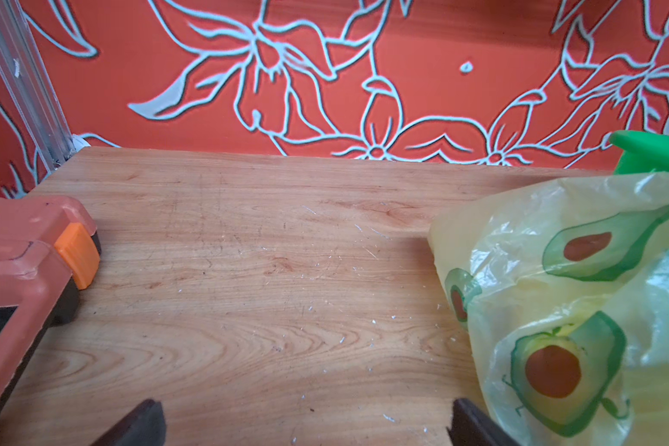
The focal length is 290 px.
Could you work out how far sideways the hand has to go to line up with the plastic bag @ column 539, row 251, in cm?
That's 14.2 cm to the right.

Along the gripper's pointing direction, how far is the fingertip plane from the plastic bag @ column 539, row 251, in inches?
Roughly 3.7 in ahead of the tips.

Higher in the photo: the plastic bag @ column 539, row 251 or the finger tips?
The plastic bag @ column 539, row 251 is higher in the photo.

